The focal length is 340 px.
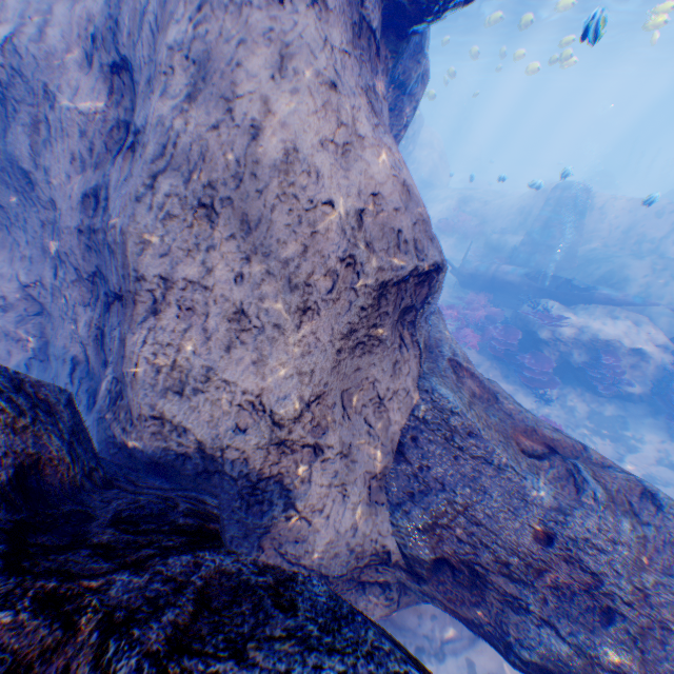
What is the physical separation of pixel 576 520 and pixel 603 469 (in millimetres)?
967

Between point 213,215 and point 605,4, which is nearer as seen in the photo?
point 213,215

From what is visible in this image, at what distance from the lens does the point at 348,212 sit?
11.6 feet

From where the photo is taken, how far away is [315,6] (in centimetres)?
345

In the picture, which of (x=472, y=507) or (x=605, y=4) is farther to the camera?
(x=605, y=4)

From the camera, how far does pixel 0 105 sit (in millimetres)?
4902

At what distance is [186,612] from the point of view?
4.42 feet

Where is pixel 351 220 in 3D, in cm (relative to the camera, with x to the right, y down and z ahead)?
(15, -123, 355)

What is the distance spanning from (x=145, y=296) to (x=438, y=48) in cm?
4408

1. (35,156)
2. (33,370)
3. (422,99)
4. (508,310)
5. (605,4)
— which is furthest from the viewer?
(422,99)

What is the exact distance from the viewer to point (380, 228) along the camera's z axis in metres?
3.75

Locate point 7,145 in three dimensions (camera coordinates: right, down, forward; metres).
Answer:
(-4.96, -2.88, 5.07)

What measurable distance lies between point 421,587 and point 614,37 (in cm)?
4500

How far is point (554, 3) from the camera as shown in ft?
69.1

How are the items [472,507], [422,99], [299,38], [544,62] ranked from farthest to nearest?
[422,99]
[544,62]
[472,507]
[299,38]

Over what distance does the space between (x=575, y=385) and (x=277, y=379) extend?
12.4 metres

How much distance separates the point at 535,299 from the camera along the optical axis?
14.6 m

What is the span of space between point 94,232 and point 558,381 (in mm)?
13685

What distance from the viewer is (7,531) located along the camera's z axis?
1.68 metres

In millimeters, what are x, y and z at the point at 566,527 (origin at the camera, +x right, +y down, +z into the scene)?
(2513, 2085, 3697)

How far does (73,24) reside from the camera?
177 inches

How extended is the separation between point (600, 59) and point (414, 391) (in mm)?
57190

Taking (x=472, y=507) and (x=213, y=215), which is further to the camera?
(x=472, y=507)
